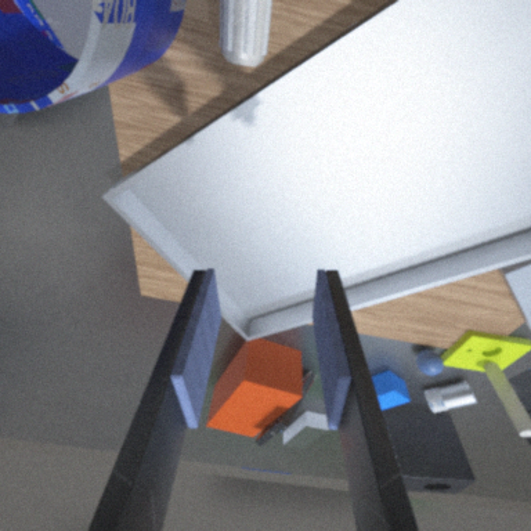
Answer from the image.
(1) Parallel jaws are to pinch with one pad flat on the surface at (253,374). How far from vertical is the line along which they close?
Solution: 90°.
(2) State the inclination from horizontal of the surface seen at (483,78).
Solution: 0°.
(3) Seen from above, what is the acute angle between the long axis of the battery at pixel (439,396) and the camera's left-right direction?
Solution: 40°.
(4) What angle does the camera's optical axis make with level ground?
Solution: 49°.
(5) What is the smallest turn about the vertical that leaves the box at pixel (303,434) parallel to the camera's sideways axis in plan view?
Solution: 71°.
